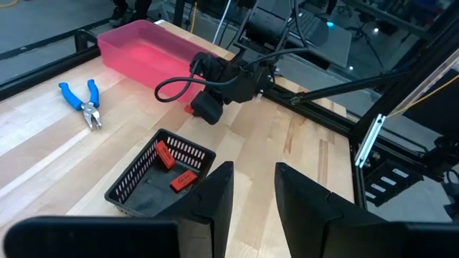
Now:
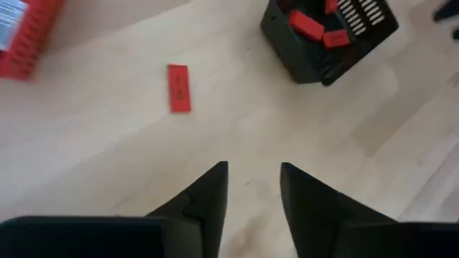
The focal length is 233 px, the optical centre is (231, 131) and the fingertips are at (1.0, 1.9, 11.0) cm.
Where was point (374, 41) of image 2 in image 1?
[209, 165]
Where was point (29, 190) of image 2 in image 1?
out of view
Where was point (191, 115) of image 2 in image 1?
out of view
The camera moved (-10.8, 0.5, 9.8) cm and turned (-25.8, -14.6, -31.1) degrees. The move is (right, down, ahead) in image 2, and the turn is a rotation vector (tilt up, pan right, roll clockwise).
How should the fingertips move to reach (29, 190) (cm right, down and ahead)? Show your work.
Same point in image 1: out of view, so can't triangulate
Estimated depth ≈ 18.9 cm
Right of the camera ≈ -16.7 cm
Down from the camera ≈ 4.9 cm
Offset = (right, down, depth) - fingertips = (-16.7, 4.9, 18.9) - (1.0, 1.9, 11.0) = (-17.7, 3.0, 7.9) cm
Between the fingers? no
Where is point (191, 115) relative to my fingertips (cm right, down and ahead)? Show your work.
Same point in image 1: out of view, so can't triangulate
Estimated depth ≈ 24.3 cm
Right of the camera = (x - centre x) × depth / focal length = (191 - 231) × 24.3 / 233 = -4.2 cm
Down from the camera = (y - centre y) × depth / focal length = (115 - 131) × 24.3 / 233 = -1.7 cm
Offset = (right, down, depth) - fingertips = (-4.2, -1.7, 24.3) - (1.0, 1.9, 11.0) = (-5.2, -3.6, 13.3) cm
Between the fingers? no
